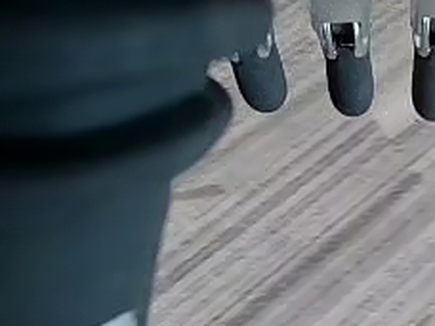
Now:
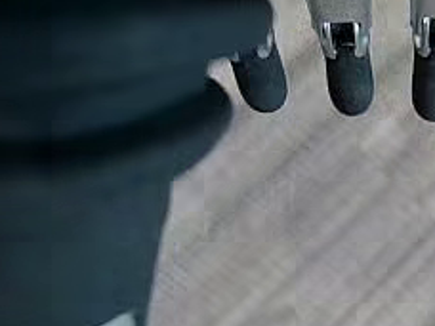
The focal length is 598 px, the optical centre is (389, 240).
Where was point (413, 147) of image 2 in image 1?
hidden
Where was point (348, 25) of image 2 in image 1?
on the gripper
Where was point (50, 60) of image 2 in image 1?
on the gripper
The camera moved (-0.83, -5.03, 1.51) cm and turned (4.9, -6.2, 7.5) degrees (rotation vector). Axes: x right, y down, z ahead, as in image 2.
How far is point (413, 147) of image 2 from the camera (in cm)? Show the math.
Match in image 1: hidden, so can't triangulate
Depth ≈ 61.6 cm
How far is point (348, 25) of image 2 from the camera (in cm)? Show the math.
Match in image 1: it moves with the camera, so can't triangulate
Depth ≈ 14.7 cm
